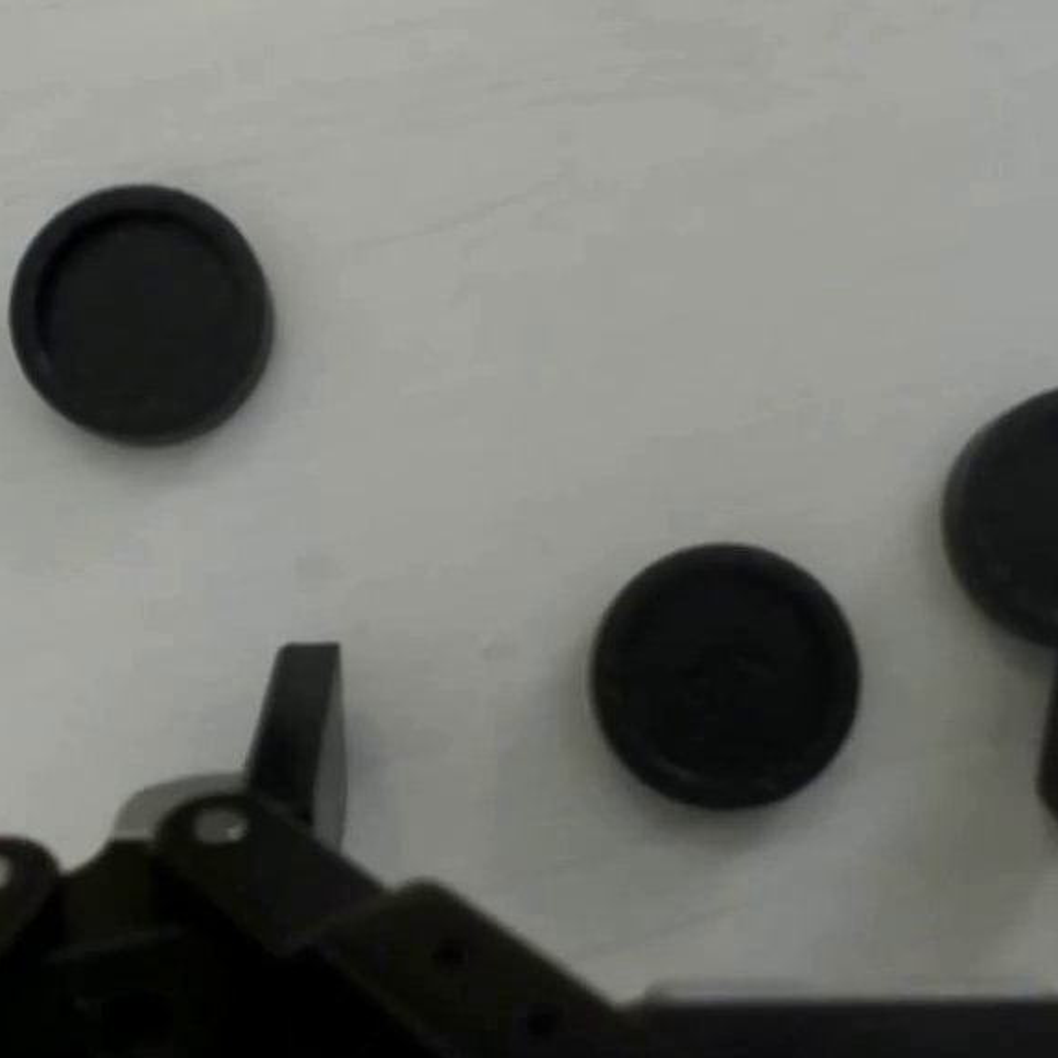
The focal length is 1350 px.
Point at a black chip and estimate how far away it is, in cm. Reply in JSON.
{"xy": [141, 317], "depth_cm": 16.3}
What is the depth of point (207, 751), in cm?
16.3
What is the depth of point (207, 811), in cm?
11.7
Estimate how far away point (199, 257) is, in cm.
16.3
